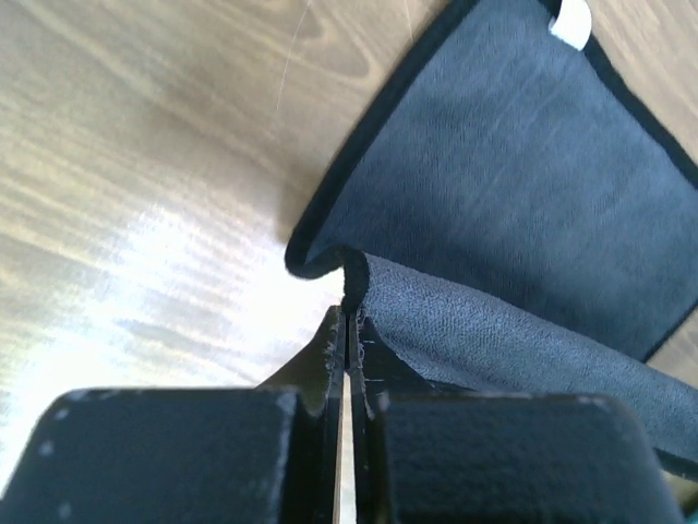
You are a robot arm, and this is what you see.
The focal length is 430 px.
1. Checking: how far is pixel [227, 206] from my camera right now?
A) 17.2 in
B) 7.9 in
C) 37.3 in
B
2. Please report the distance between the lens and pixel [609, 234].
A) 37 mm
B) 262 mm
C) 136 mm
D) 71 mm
B
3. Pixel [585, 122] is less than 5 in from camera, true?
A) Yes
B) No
B
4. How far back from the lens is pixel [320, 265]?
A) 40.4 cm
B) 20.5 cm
B
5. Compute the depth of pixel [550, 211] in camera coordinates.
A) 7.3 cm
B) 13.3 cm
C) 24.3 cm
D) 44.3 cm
C
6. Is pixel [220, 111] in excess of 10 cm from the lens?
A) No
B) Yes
B
